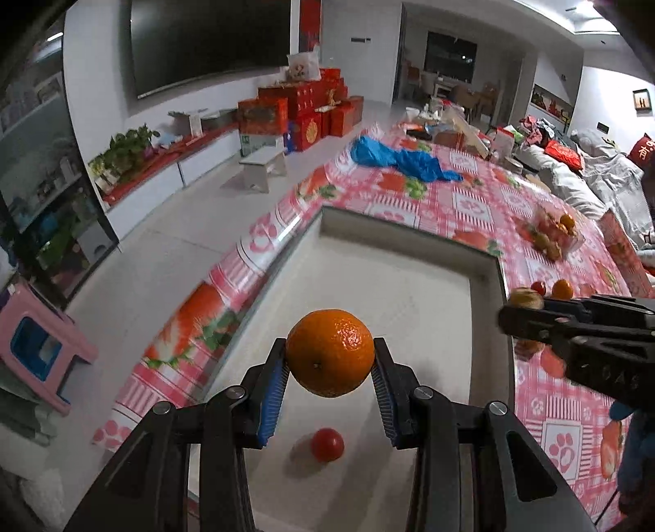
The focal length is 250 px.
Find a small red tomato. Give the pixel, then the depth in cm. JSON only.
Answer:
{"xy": [327, 445], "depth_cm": 13.3}

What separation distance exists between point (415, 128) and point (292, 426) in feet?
3.537

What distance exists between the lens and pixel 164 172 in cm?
114.2

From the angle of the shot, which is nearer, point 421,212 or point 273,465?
point 273,465

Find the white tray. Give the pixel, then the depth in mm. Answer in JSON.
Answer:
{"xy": [409, 237], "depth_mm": 264}

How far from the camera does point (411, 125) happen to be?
88.9 cm

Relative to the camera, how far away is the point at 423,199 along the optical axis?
37.2 centimetres

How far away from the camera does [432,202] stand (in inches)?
14.44

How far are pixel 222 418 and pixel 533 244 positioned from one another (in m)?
0.469

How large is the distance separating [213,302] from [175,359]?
6.0 centimetres

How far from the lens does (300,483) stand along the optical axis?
12.8cm

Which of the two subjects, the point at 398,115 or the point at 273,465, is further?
the point at 398,115

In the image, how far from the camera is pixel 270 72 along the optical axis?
189.6 cm

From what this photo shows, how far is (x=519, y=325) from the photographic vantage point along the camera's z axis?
11.1cm

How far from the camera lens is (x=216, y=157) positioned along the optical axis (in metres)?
1.504

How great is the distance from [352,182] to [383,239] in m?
0.159

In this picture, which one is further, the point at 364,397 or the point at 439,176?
the point at 439,176

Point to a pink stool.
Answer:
(37, 348)

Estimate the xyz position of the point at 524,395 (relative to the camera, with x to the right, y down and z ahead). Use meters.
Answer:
(0.184, 0.109, 0.168)

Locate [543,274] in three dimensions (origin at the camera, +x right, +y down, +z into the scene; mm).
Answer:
(315, -9, 276)
